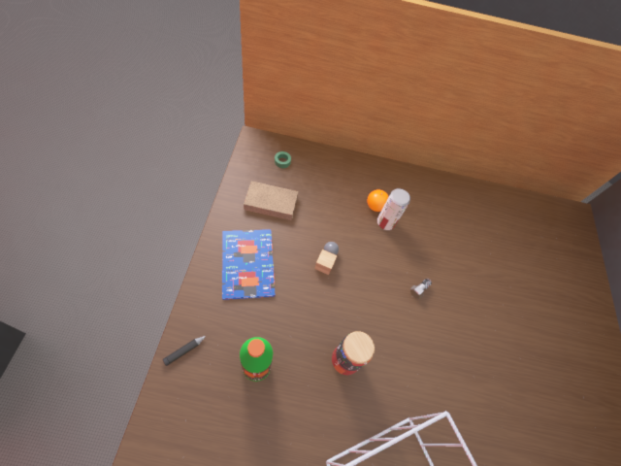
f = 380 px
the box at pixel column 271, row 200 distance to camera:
1041 mm.
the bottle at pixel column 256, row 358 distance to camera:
703 mm.
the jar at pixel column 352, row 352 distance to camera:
756 mm.
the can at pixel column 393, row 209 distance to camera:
981 mm.
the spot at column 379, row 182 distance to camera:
1156 mm.
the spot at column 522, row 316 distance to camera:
994 mm.
